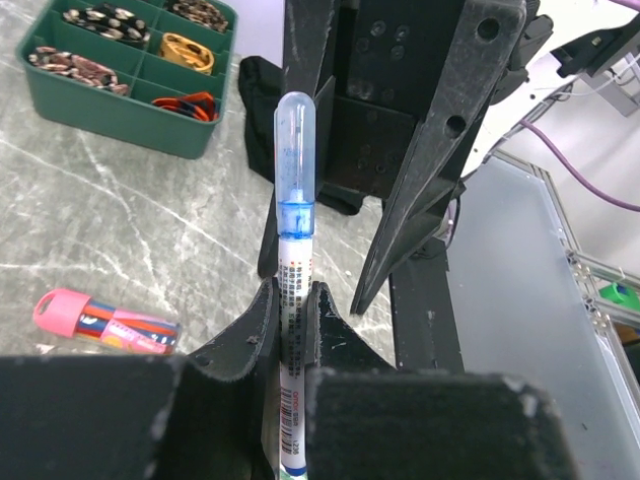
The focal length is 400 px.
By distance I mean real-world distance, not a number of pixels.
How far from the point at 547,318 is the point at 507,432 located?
0.858 meters

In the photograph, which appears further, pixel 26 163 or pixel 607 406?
pixel 607 406

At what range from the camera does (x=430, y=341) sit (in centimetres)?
59.9

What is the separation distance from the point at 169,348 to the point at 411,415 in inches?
16.10

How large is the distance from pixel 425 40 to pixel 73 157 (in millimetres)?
492

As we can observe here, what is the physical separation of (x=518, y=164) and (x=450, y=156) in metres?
1.030

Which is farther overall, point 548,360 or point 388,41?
point 548,360

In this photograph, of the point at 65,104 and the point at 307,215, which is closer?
the point at 307,215

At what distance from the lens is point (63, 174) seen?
480 mm

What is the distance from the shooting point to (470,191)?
87.5 cm

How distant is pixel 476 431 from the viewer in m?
0.031

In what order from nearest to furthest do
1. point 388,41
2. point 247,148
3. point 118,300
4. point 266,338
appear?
point 266,338, point 388,41, point 118,300, point 247,148

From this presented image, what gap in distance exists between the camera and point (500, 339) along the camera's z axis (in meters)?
0.672

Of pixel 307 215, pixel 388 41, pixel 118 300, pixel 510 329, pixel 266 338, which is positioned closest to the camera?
pixel 266 338

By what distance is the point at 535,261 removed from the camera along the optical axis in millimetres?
848

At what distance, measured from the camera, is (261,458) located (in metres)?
0.069

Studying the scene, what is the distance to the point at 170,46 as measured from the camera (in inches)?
22.32

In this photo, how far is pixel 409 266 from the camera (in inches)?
26.06

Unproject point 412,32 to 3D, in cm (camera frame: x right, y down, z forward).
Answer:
(3.6, -8.2, 15.6)

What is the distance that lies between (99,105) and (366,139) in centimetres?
42.9

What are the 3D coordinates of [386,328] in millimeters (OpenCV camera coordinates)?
(98, 129, 580)

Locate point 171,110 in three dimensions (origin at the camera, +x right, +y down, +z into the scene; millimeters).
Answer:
(-202, -177, 539)

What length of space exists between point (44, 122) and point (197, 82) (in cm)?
20.8
